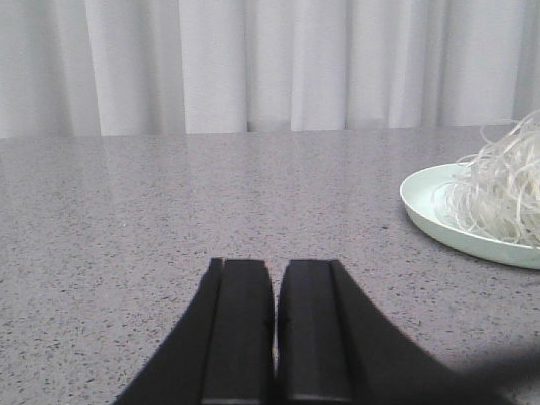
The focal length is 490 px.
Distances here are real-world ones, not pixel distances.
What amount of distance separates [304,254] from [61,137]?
52.4 centimetres

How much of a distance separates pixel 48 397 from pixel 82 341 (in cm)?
4.1

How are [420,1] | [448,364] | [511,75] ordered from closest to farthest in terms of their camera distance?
[448,364], [420,1], [511,75]

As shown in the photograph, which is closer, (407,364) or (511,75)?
(407,364)

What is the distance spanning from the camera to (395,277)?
32.0cm

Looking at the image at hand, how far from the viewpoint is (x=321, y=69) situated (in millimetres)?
677

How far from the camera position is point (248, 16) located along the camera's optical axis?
68.1 cm

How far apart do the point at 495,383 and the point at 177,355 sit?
19.9 cm

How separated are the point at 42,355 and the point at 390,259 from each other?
0.219 meters

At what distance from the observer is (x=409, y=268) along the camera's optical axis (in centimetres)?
33.0

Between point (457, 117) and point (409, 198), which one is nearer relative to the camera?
point (409, 198)

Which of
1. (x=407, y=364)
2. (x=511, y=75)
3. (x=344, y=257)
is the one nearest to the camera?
(x=407, y=364)

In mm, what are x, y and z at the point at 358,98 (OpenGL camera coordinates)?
(131, 154, -723)

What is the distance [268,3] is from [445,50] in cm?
26.6

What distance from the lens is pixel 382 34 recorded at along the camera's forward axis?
68.2 cm

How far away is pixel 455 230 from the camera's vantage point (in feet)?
1.101

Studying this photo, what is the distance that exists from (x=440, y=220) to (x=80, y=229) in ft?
0.960

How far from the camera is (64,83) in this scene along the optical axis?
0.720m

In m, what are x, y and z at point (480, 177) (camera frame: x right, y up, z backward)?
(0.151, 0.018, -0.354)

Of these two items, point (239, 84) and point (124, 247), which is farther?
point (239, 84)

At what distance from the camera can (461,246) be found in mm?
340

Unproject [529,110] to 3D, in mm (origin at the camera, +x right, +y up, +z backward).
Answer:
(388, 138, -730)

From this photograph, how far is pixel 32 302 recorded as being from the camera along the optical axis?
310 millimetres
